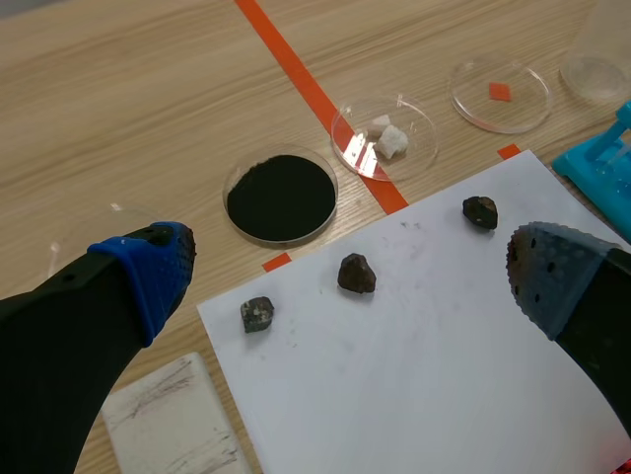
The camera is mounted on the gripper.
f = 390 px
Question: Please tell me the depth of the paper @ (x=425, y=374) as seen from the camera. Use centimetres. Round it.
Answer: About 25 cm

Question: How distant is pixel (x=203, y=359) from the paper @ (x=425, y=374)? Use centimetres. Round it.
Answer: About 14 cm

Question: Distance from the white block @ (x=174, y=420) to pixel (x=237, y=373)? Use centimetres. Round it.
Answer: About 4 cm

